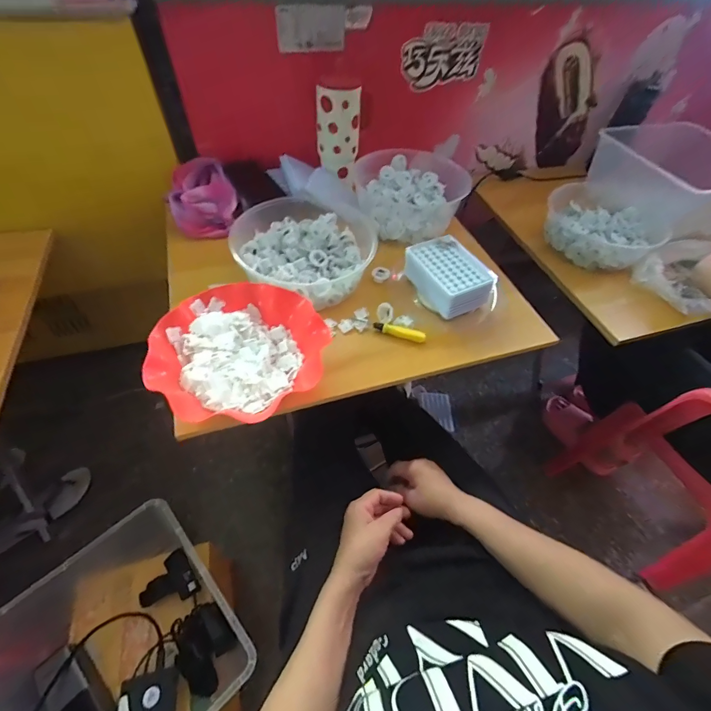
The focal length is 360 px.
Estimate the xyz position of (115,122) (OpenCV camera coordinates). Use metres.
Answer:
(-0.577, -0.558, 0.872)

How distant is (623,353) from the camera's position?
90.9cm

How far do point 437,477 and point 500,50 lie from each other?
1.010 meters

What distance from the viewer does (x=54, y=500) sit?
88.8cm

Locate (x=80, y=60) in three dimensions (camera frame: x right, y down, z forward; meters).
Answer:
(-0.590, -0.633, 0.779)

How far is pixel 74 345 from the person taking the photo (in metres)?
1.109

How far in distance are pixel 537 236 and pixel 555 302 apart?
339mm

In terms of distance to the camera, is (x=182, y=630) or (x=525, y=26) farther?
(x=525, y=26)

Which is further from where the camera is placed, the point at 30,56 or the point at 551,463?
the point at 551,463

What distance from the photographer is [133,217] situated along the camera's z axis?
1017 millimetres

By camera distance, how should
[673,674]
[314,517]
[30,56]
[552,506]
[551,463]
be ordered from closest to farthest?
1. [673,674]
2. [314,517]
3. [30,56]
4. [552,506]
5. [551,463]

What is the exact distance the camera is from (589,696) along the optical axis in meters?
0.241

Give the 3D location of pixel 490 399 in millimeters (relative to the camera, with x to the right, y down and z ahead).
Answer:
(456, 150, 1229)

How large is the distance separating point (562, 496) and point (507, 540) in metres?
0.702

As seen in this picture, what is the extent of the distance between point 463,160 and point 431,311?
591 millimetres

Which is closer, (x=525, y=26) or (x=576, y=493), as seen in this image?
(x=525, y=26)

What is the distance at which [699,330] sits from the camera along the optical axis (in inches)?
27.21

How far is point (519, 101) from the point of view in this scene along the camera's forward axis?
3.012 feet

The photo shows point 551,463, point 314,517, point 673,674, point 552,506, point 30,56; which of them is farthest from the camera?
point 551,463

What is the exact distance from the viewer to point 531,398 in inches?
46.41

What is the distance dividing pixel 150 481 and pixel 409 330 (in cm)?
82.8

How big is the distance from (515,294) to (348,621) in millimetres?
566

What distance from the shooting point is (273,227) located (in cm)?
65.5
